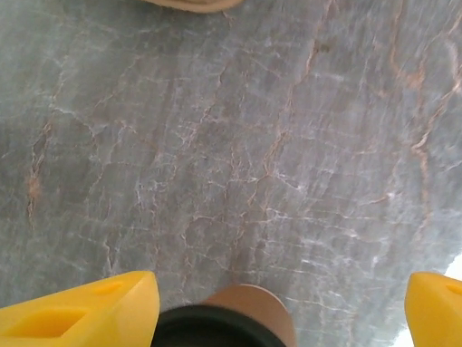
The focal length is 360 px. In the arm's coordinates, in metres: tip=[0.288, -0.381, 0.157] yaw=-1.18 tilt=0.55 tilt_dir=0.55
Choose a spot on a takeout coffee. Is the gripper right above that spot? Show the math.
Takeout coffee: at (222, 338)
Going straight down, the gripper lands at: (305, 227)
Offset right in the picture ≈ -0.030 m
Offset up in the picture ≈ -0.034 m
Picture right, in the arm's axes = (cos(yaw), sin(yaw)) = (cos(-1.18), sin(-1.18)) = (0.381, -0.925)
Picture up, in the arm's axes = (-sin(yaw), cos(yaw)) = (0.925, 0.381)
Move = offset right × picture right + offset up × picture up = -0.030 × (0.381, -0.925) + (-0.034) × (0.925, 0.381) = (-0.043, 0.015) m
New position = tip + move = (0.288, -0.381) + (-0.043, 0.015) = (0.245, -0.366) m
Length of the move = √((-0.043)² + 0.015²) = 0.046 m
Lined up (within 0.02 m)? 0.046 ≥ 0.02, so no
